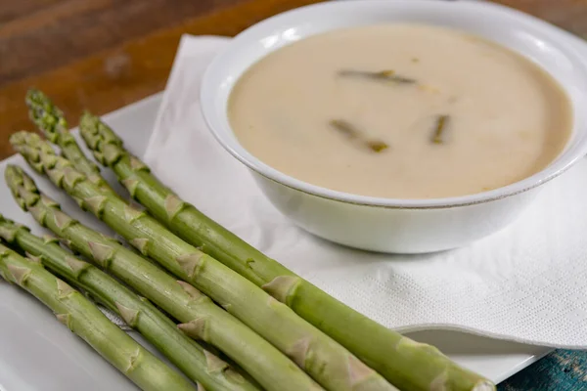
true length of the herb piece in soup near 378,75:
1.2 inches
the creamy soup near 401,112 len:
5.2 inches
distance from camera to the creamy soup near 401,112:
17.5 inches
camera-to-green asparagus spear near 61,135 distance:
19.2 inches
